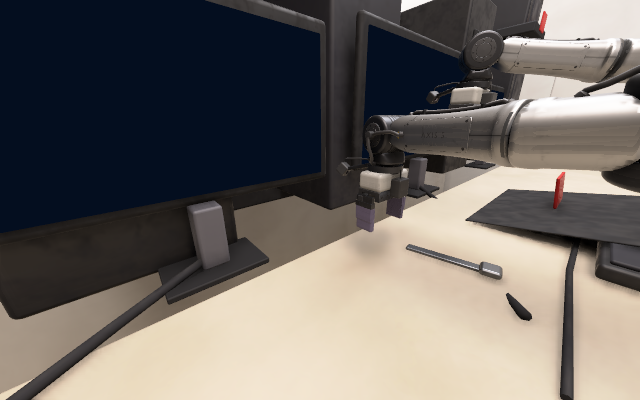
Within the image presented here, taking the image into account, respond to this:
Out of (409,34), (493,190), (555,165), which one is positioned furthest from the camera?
(493,190)

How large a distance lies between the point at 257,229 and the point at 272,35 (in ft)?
3.672

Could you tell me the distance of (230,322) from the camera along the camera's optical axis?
0.334m

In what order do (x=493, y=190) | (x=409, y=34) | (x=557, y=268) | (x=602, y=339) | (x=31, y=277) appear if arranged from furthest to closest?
(x=493, y=190)
(x=409, y=34)
(x=557, y=268)
(x=31, y=277)
(x=602, y=339)

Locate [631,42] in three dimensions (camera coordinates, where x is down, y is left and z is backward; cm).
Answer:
(-27.8, -54.9, -40.6)

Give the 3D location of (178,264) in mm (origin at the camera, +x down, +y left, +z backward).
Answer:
(126, 276, -450)

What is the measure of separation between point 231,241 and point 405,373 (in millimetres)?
407

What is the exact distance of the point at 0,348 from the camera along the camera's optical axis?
2.711ft

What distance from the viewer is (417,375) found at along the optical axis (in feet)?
0.861

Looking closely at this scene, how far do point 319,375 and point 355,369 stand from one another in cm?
4.3

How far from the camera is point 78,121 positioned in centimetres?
29.6

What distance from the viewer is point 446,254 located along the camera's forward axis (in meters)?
0.496

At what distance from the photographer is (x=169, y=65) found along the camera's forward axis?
1.118 ft

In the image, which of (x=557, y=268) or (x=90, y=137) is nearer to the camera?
(x=90, y=137)

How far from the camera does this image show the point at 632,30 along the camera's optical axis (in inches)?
69.62

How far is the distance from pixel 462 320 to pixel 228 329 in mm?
335

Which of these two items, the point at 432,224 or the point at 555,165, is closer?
the point at 555,165

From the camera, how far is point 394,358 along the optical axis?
0.281 metres

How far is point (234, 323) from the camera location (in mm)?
332

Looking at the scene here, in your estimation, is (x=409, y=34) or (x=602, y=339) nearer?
(x=602, y=339)

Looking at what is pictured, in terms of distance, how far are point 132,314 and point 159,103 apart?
1.025 feet

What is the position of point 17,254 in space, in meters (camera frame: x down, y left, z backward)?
(0.075, 0.418, -0.319)

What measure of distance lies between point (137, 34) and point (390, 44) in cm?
58.5
